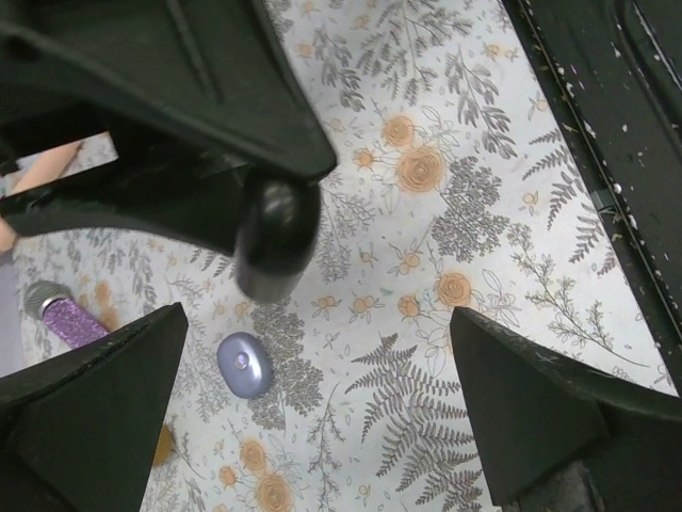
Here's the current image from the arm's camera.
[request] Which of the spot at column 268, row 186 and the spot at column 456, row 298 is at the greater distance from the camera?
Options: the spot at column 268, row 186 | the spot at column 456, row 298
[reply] the spot at column 456, row 298
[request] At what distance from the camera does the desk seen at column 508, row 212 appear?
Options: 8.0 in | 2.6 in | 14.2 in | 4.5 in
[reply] 14.2 in
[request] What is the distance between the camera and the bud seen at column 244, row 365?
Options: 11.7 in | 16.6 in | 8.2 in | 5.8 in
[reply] 16.6 in
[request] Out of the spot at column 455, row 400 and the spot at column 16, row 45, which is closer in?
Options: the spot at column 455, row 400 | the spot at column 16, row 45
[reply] the spot at column 16, row 45
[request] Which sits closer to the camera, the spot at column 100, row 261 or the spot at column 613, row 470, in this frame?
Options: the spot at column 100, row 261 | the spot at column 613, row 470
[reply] the spot at column 613, row 470
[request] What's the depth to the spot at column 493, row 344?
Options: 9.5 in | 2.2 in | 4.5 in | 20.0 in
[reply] 4.5 in
